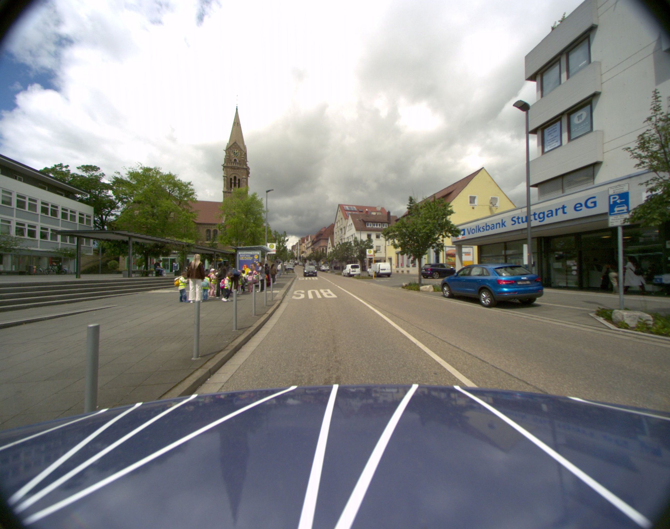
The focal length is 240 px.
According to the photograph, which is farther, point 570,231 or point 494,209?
point 494,209

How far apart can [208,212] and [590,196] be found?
73928mm

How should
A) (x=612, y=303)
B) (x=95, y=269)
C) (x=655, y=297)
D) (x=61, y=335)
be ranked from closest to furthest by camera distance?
(x=61, y=335) < (x=612, y=303) < (x=655, y=297) < (x=95, y=269)

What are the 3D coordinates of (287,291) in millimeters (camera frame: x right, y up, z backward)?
(-3006, -1487, -14336)

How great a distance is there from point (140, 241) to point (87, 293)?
8125mm

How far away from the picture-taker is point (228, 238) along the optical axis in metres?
45.8

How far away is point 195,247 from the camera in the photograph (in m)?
19.8

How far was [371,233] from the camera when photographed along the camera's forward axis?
164ft

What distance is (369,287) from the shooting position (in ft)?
60.1

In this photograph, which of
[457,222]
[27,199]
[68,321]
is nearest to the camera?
[68,321]

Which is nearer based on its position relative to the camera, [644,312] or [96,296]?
[644,312]

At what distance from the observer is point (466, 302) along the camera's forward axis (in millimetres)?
10724

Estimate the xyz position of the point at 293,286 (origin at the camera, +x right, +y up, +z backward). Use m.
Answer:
(-3.56, -1.58, -19.46)

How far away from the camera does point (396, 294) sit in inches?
552

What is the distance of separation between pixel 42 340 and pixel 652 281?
19.5m

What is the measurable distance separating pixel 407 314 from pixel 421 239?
24.0ft

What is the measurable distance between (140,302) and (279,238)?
1677 cm

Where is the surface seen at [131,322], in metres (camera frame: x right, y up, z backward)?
(-5.61, -1.52, -6.46)

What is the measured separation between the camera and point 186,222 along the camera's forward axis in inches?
1689

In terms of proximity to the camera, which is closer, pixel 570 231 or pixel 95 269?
pixel 570 231

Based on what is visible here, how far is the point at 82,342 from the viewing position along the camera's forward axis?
4836 millimetres

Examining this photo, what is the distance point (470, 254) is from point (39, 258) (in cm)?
6169

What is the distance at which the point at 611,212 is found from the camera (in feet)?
22.3
